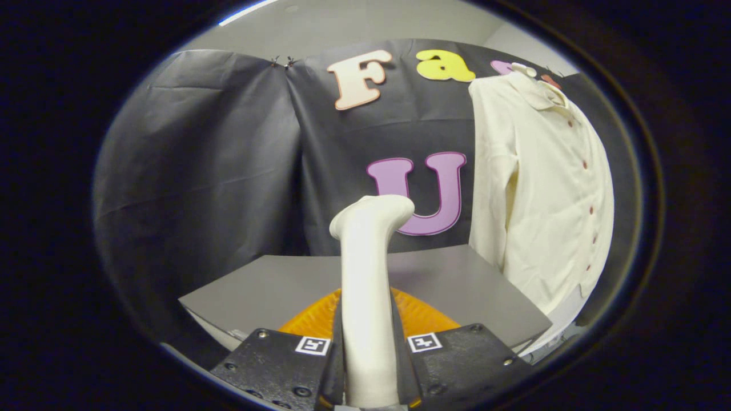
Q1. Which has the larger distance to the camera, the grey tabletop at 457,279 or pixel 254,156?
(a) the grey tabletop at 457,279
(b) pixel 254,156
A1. b

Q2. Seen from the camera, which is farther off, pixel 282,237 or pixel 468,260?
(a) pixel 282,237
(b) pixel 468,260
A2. a

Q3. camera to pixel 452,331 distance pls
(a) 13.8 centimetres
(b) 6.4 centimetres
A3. b

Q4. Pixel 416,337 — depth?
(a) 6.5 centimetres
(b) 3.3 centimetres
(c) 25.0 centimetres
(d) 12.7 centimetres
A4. a

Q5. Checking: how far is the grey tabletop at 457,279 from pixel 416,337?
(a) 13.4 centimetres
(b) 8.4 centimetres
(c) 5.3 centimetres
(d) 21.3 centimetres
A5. d

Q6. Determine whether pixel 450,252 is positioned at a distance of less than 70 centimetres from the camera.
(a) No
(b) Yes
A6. b

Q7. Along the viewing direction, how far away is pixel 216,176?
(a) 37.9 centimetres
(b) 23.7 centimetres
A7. a

